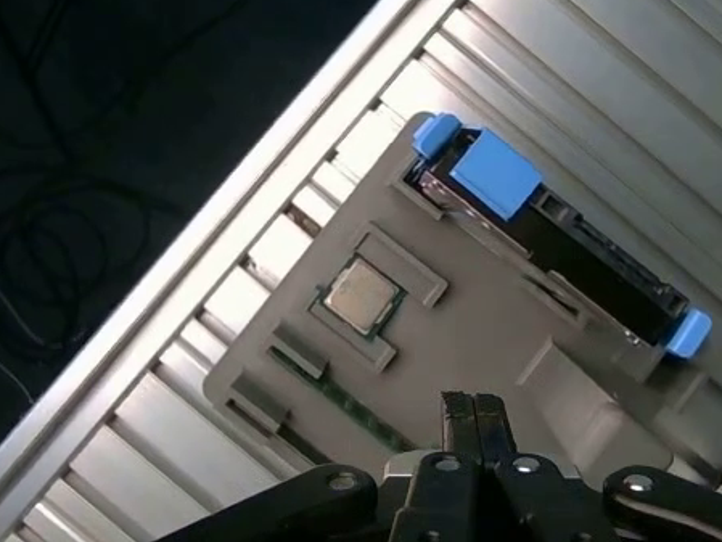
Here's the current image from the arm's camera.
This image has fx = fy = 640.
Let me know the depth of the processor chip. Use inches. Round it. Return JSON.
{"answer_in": 14}

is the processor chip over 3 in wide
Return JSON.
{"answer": false}

